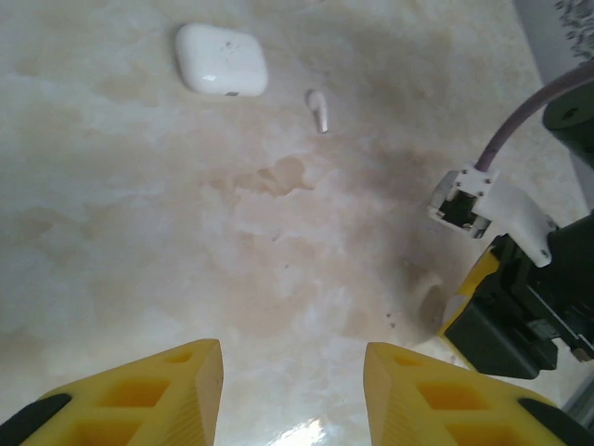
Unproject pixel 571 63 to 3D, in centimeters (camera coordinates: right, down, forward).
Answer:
(49.9, -28.9, 64.3)

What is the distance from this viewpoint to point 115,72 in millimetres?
206

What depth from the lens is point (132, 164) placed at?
0.20 metres

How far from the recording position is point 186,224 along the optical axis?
0.21 metres

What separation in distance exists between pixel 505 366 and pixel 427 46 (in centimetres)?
35.4

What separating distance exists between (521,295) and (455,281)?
5.11 inches

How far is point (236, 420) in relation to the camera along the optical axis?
19.6 centimetres

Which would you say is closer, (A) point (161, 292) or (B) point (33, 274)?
(B) point (33, 274)

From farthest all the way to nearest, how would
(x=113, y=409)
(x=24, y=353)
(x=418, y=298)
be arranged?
(x=418, y=298) → (x=24, y=353) → (x=113, y=409)

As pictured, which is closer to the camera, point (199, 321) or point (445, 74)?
point (199, 321)

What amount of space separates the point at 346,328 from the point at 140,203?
157 mm

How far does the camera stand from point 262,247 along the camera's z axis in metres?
0.23

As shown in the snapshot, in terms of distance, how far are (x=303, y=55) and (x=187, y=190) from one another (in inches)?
6.36

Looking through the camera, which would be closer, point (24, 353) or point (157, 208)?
point (24, 353)

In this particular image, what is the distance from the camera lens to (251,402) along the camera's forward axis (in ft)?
0.67

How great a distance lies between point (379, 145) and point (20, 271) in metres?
0.27

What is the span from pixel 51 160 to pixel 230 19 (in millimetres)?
164

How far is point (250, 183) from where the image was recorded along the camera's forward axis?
0.24m

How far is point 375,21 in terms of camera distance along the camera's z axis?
0.37 m

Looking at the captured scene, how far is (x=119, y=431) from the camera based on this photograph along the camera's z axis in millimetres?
58

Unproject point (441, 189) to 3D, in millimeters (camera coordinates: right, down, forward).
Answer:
(100, -24, 241)

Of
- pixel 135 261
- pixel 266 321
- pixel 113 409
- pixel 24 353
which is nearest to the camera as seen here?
pixel 113 409

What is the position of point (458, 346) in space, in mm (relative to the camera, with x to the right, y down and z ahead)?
(115, 82, 249)
